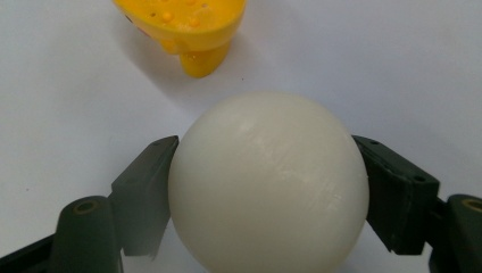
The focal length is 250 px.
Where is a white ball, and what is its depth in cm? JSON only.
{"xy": [268, 182], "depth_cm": 6.6}
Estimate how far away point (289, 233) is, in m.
0.064
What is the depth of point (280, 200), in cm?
6.5
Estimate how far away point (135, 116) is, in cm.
18.0
